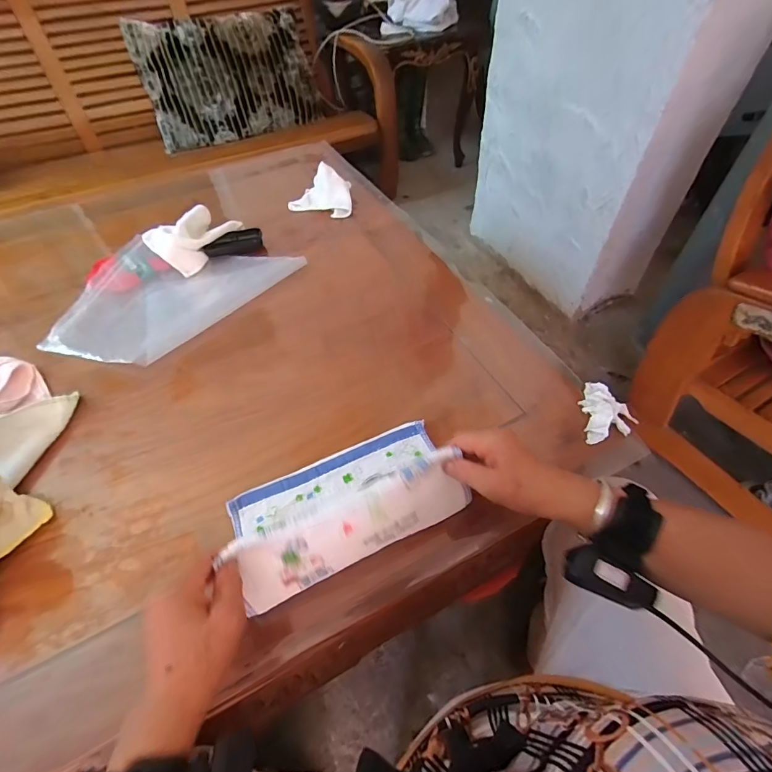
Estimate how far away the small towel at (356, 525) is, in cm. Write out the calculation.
Edges: (218, 564), (440, 450)
Physical size: about 26.8 cm
Size in pixels = sqrt((440 - 218)^2 + (564 - 450)^2) = 250 px
Focal length: about 400 px
Distance = focal length * physical size / size in pixels = 400 * 26.8 / 250 = 42.9 cm
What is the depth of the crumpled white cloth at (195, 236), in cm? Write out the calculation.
Edges: (184, 277), (240, 221)
Physical size: about 15.0 cm
Size in pixels = sqrt((240 - 184)^2 + (277 - 221)^2) = 79 px
Distance = focal length * physical size / size in pixels = 400 * 15.0 / 79 = 75.9 cm
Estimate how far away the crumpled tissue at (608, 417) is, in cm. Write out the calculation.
Edges: (596, 382), (596, 444)
Physical size: about 8.2 cm
Size in pixels = 444 - 382 = 62 px
Distance = focal length * physical size / size in pixels = 400 * 8.2 / 62 = 52.9 cm
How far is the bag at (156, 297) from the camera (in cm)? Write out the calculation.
Edges: (38, 348), (306, 261)
Physical size: about 48.3 cm
Size in pixels = sqrt((306 - 38)^2 + (348 - 261)^2) = 282 px
Distance = focal length * physical size / size in pixels = 400 * 48.3 / 282 = 68.5 cm
